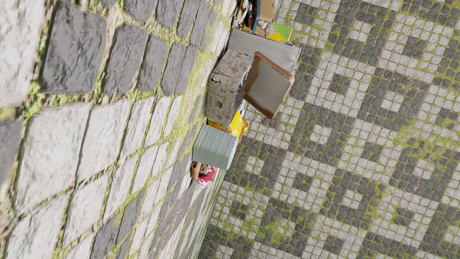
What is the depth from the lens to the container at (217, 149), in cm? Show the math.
Edge pixels: (195, 141), (234, 155)
True span across the view ≈ 12.1 cm
Span in pixels = sqrt((234 - 195)^2 + (155 - 141)^2) = 41 px
Focal length ≈ 330 px
Depth = focal length * true span / span in pixels = 330 * 12.1 / 41 = 97.4 cm
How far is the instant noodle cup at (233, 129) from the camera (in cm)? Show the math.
Edge pixels: (207, 120), (240, 142)
True span across the view ≈ 12.6 cm
Span in pixels = sqrt((240 - 207)^2 + (142 - 120)^2) = 40 px
Depth = focal length * true span / span in pixels = 330 * 12.6 / 40 = 104.0 cm
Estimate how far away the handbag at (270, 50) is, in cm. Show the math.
Edge pixels: (231, 34), (297, 60)
True span across the view ≈ 20.5 cm
Span in pixels = sqrt((297 - 231)^2 + (60 - 34)^2) = 71 px
Depth = focal length * true span / span in pixels = 330 * 20.5 / 71 = 95.3 cm
